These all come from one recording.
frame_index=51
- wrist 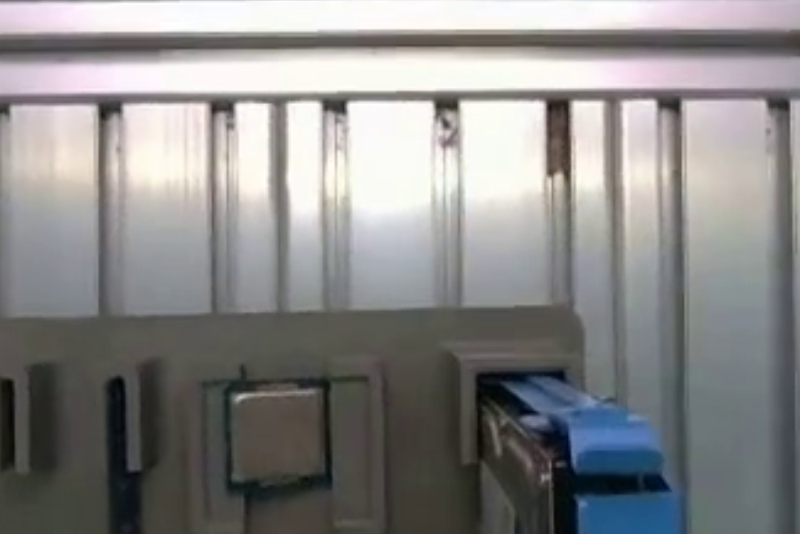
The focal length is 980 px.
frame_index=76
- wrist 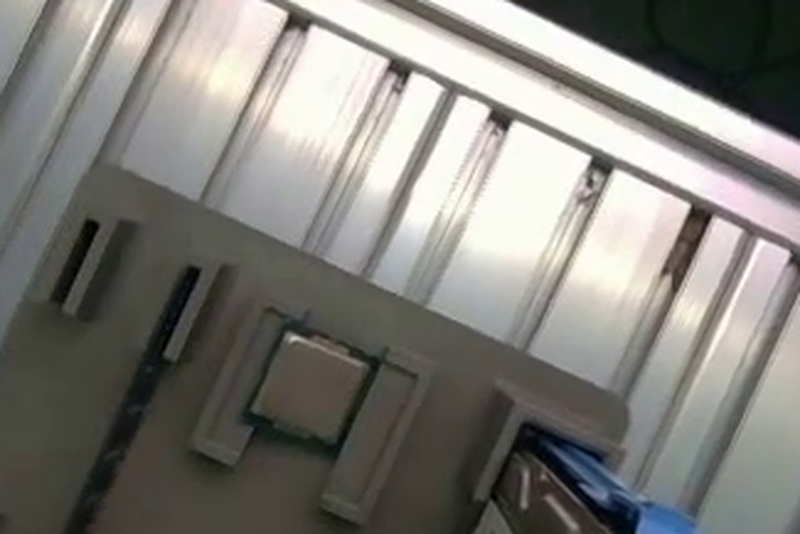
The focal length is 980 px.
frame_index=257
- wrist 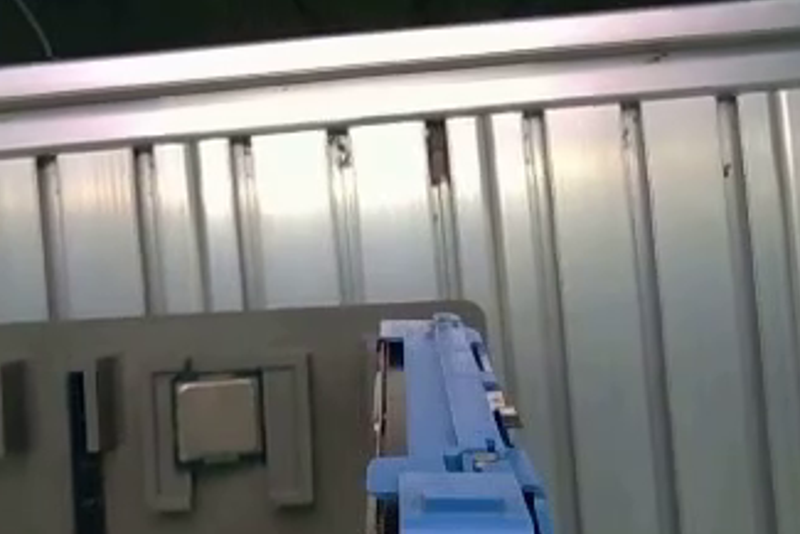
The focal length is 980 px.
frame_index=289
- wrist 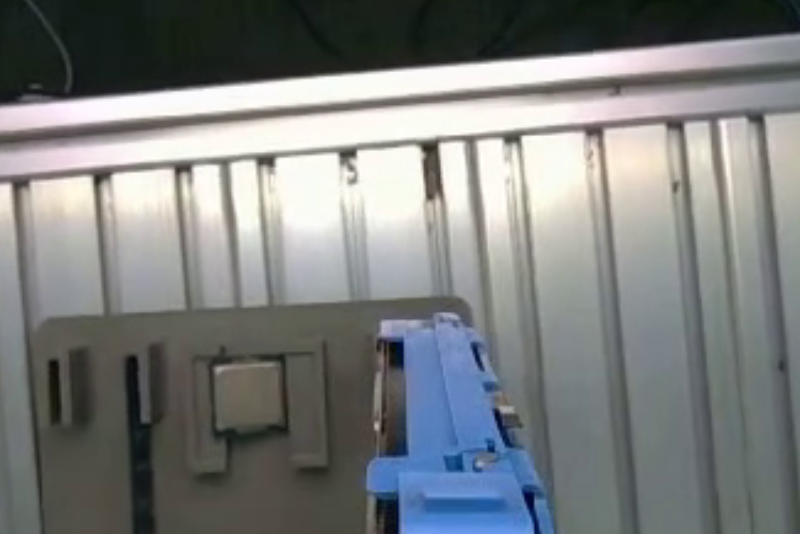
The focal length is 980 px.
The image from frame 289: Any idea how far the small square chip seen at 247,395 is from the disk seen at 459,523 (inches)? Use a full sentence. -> The vector from the small square chip seen at 247,395 to the disk seen at 459,523 has a length of 13.4 inches.
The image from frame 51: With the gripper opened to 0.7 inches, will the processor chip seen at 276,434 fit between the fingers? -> No.
